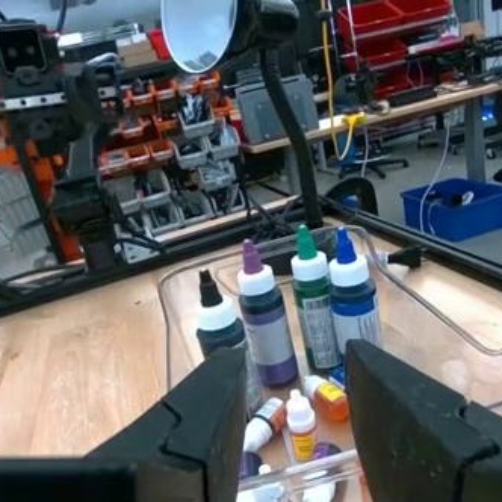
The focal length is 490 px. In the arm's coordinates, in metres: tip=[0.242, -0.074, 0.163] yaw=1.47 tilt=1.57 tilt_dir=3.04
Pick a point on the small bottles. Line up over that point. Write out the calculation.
Small bottles: pixel (301, 427)
Spot straight below the gripper: below the image
Offset right in the image ≈ -0.008 m
Offset up in the image ≈ 0.162 m
Image right, in the arm's axes = (cos(yaw), sin(yaw)) = (cos(1.47), sin(1.47)) = (0.101, 0.995)
Image up, in the arm's axes = (-sin(yaw), cos(yaw)) = (-0.995, 0.101)
Move = offset right × image right + offset up × image up = -0.008 × (0.101, 0.995) + 0.162 × (-0.995, 0.101) = (-0.162, 0.008) m
Goal = tip + move = (0.242, -0.074) + (-0.162, 0.008) = (0.080, -0.066) m
Distance to move = √((-0.162)² + 0.008²) = 0.162 m
Lined up before the move (within 0.02 m)? 0.162 ≥ 0.02, so no
